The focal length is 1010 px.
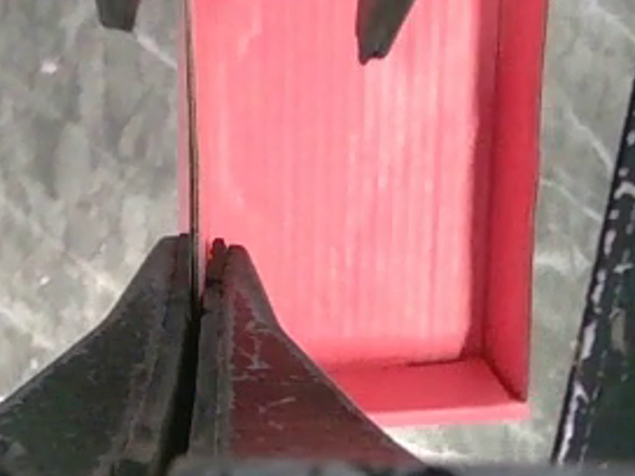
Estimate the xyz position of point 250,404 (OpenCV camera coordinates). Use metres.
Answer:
(-0.006, 0.014, 0.087)

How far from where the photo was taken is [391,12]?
171 millimetres

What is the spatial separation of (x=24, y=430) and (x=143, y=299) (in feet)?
0.118

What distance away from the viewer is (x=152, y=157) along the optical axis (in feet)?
1.183

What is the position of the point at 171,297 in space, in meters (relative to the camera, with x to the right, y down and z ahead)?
(-0.017, 0.007, 0.115)

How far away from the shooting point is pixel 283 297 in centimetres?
25.6

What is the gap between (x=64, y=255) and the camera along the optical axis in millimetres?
353

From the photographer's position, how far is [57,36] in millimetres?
350

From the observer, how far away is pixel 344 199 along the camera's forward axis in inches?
9.90

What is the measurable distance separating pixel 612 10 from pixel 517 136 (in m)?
0.192

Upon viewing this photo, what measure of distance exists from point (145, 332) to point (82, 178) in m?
0.260

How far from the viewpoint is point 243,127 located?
24.4cm

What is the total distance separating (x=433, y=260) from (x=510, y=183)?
0.090ft

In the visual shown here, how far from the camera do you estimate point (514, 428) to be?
1.319 feet

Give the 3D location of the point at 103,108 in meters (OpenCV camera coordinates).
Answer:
(-0.077, -0.047, 0.355)

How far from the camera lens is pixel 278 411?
0.085 m
